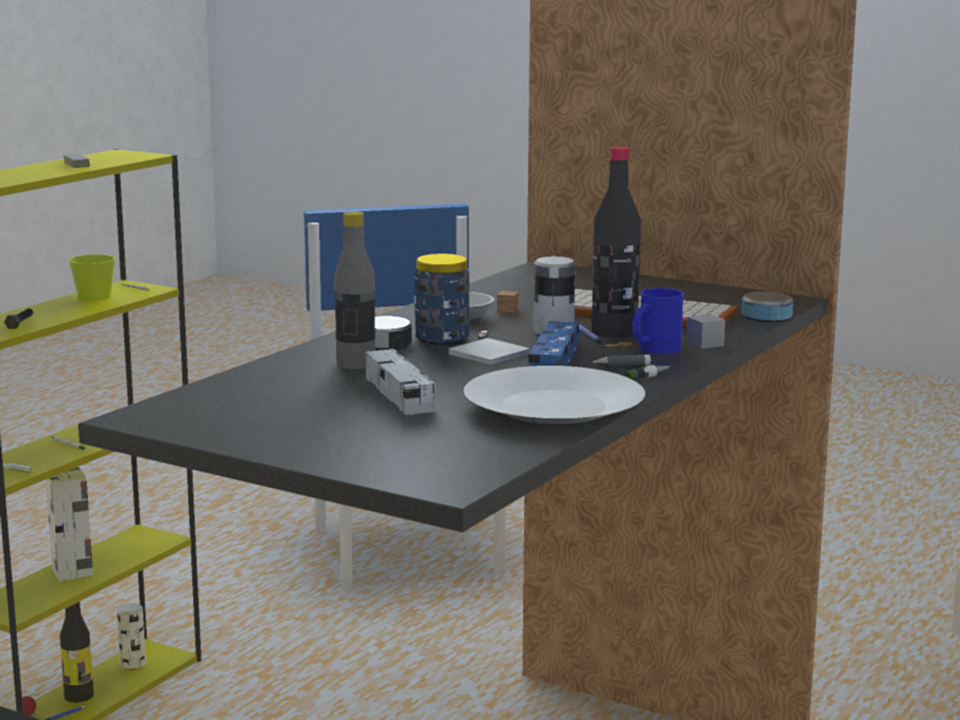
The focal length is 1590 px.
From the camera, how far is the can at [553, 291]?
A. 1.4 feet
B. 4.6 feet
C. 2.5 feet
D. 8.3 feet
D. 8.3 feet

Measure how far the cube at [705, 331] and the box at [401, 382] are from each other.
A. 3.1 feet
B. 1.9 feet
B. 1.9 feet

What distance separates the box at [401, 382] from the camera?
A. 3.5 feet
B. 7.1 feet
B. 7.1 feet

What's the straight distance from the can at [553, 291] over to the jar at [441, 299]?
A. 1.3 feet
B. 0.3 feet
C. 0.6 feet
C. 0.6 feet

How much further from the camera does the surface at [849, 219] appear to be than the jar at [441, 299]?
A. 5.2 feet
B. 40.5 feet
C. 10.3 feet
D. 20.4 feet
C. 10.3 feet

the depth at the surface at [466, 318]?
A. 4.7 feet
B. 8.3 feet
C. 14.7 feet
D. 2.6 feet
B. 8.3 feet

